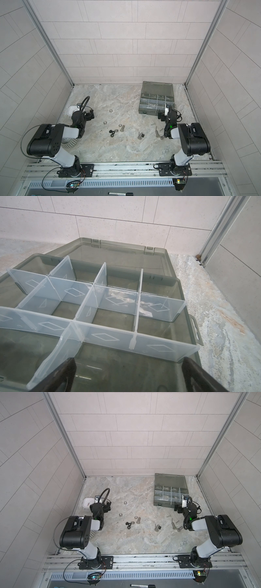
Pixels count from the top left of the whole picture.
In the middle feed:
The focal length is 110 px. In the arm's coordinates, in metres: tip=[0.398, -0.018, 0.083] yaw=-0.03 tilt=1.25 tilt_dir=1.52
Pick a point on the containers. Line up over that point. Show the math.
Containers: pixel (115, 318)
Where the gripper would land: (122, 382)
Offset right in the image: about -0.016 m
Offset up in the image: about 0.092 m
Image right, in the arm's axes = (cos(yaw), sin(yaw)) = (cos(-0.03), sin(-0.03)) = (1.000, -0.030)
Image up, in the arm's axes = (-sin(yaw), cos(yaw)) = (0.030, 1.000)
Move = offset right * image right + offset up * image up = -0.016 * (1.000, -0.030) + 0.092 * (0.030, 1.000) = (-0.013, 0.092) m
Target = tip + move = (0.398, -0.018) + (-0.013, 0.092) = (0.385, 0.074) m
Length of the move = sqrt((-0.013)^2 + 0.092^2) = 0.093 m
Already lined up (within 0.02 m)? 0.093 >= 0.02, so no
